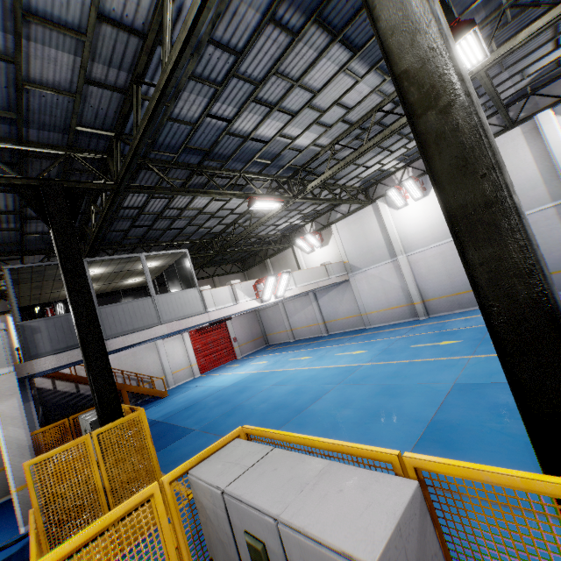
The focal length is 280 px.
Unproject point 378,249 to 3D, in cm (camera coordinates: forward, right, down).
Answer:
(1872, 652, -208)

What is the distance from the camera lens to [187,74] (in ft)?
20.9

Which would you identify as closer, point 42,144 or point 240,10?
point 240,10

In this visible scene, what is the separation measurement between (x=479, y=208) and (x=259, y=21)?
6.37 metres

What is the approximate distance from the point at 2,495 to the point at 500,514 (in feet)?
47.2

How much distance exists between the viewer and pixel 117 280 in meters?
13.9

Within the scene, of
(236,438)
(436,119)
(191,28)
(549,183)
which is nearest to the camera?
(436,119)

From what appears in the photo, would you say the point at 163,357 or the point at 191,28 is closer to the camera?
the point at 191,28

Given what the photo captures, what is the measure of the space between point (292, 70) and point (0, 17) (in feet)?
18.7

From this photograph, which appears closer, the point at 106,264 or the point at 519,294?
the point at 519,294

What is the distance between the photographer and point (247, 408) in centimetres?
1122

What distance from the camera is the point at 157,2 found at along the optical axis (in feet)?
16.1

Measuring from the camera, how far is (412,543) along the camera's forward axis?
152cm

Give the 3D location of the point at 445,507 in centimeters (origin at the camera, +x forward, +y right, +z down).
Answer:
(402, 237, 326)

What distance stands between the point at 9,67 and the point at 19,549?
10.3 m

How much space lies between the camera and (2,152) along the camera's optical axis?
6.96 m

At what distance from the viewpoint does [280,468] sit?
232 cm

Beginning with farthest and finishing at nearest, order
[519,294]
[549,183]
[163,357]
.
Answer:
1. [163,357]
2. [549,183]
3. [519,294]

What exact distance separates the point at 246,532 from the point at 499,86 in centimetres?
1604

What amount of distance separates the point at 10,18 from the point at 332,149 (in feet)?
31.4

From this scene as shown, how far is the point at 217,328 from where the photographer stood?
25.8 m

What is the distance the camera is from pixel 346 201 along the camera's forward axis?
1648 centimetres

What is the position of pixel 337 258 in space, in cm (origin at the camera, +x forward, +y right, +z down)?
(2133, 430, -170)
